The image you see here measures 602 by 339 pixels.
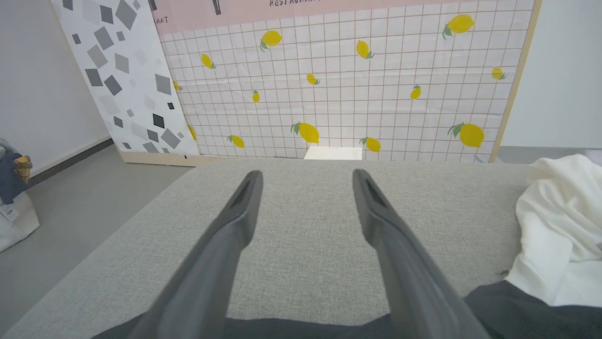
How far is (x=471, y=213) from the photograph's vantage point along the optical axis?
27.3 centimetres

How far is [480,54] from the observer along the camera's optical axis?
692 millimetres

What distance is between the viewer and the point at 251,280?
0.232 m

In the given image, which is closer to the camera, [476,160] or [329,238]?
[329,238]

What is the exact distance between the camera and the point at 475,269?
0.210 m

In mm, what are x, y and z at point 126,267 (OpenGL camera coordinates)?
(-206, -129, -270)

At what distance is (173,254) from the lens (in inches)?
10.88

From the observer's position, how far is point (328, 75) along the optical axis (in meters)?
0.836

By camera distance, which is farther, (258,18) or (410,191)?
(258,18)

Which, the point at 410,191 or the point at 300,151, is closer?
the point at 410,191

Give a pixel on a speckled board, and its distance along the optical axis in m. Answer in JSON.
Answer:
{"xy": [122, 71], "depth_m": 1.045}

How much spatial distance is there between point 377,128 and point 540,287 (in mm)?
754

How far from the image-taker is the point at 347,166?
413 mm

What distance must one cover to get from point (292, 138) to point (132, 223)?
0.723m

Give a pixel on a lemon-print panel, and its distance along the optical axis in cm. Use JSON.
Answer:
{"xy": [352, 93], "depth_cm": 84.9}

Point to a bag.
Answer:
[14, 206]

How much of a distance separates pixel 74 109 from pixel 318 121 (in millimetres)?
1625

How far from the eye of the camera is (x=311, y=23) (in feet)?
2.511

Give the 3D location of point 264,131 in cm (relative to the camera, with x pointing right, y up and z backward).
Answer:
(-15.1, 13.0, -102.5)

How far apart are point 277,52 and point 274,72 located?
73 mm
